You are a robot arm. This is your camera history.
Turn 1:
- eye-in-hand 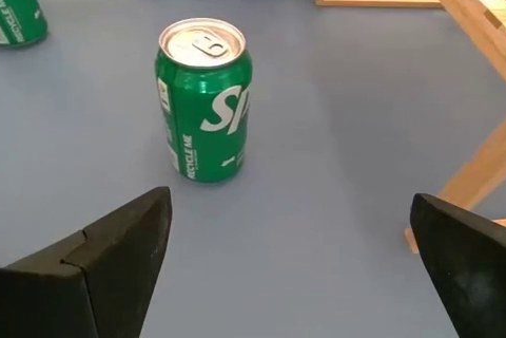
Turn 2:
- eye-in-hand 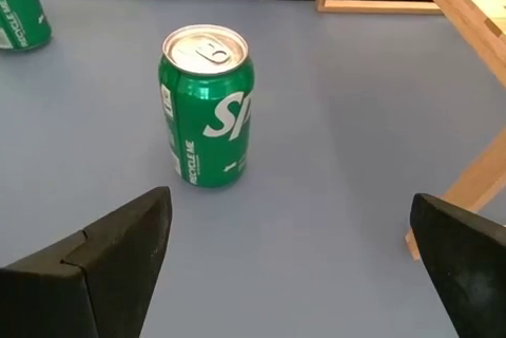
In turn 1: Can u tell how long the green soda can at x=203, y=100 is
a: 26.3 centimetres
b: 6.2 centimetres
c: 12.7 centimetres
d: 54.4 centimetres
c
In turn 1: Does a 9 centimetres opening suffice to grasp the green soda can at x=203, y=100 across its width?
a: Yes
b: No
a
